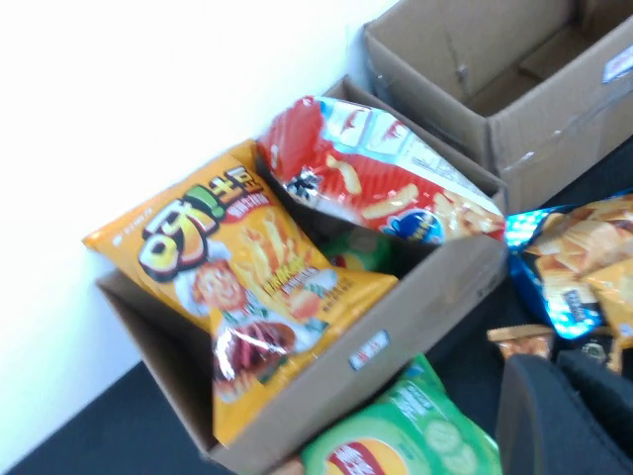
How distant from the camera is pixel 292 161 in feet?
1.603

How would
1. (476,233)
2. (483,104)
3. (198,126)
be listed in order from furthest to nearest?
(483,104), (198,126), (476,233)

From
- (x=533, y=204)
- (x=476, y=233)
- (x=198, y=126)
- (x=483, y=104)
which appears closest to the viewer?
(x=476, y=233)

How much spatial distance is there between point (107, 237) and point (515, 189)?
37.6 cm

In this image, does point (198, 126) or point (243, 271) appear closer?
point (243, 271)

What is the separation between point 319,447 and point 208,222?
0.203 m

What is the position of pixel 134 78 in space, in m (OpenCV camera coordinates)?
(-0.138, -0.130, 0.467)

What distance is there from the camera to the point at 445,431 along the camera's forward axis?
49.3cm

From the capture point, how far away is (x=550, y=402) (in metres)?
0.090

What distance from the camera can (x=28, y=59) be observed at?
0.411 metres

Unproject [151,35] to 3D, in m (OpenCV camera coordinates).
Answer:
(-0.121, -0.159, 0.455)

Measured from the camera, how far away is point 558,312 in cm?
52.9

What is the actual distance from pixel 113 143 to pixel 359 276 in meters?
0.229

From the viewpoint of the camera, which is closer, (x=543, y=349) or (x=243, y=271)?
(x=243, y=271)

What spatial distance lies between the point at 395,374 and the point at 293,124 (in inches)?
9.73

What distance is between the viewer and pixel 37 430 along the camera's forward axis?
0.646 m

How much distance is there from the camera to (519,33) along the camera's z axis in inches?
27.19

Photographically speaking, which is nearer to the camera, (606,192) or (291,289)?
(291,289)

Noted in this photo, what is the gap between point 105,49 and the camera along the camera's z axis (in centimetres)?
43.9

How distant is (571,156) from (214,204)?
1.144 feet

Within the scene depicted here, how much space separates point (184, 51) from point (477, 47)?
349 millimetres

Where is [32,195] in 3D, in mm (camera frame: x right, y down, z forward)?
(-222, -40, 478)

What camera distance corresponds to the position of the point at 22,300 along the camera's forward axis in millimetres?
534
